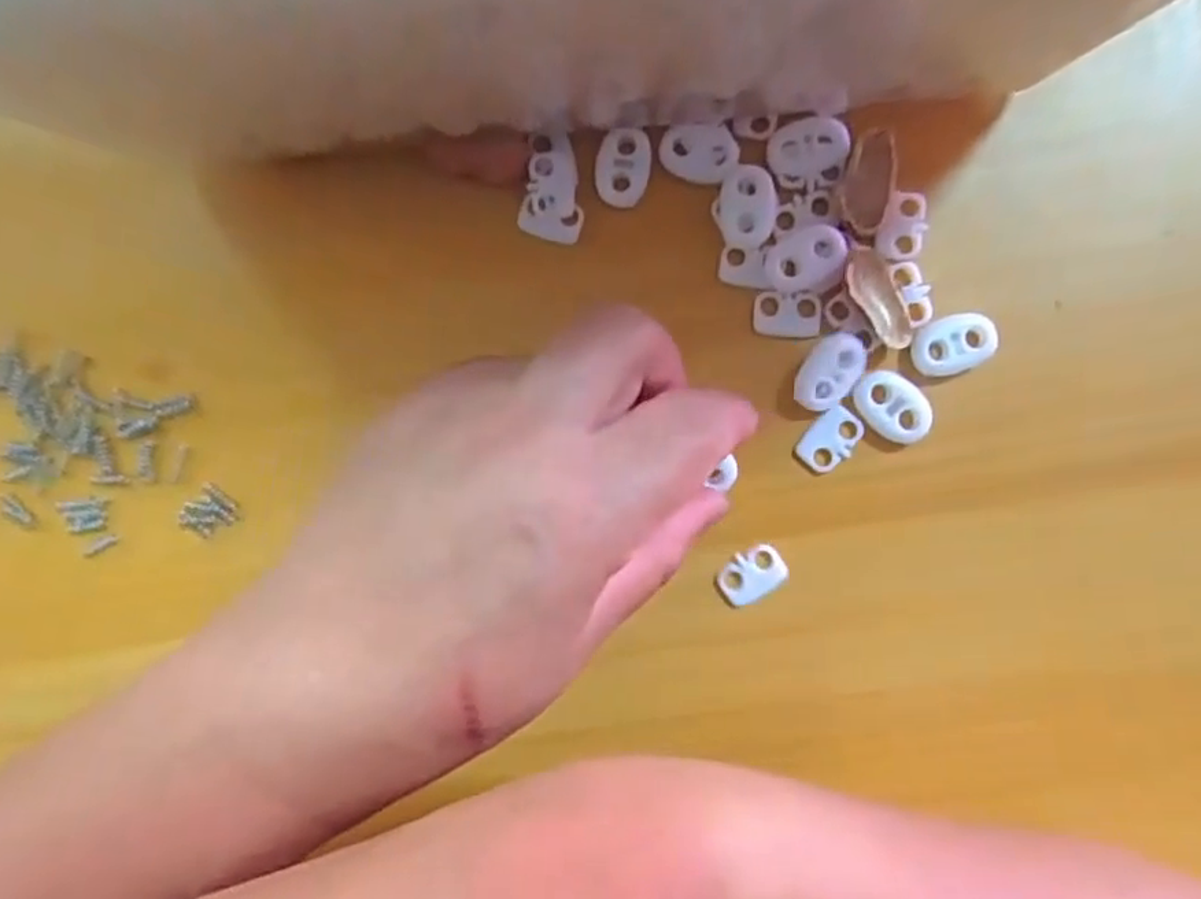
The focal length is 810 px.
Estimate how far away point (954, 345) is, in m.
0.217
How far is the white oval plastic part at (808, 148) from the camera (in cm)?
22.2
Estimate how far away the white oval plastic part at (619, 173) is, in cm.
22.8
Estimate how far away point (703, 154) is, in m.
0.223
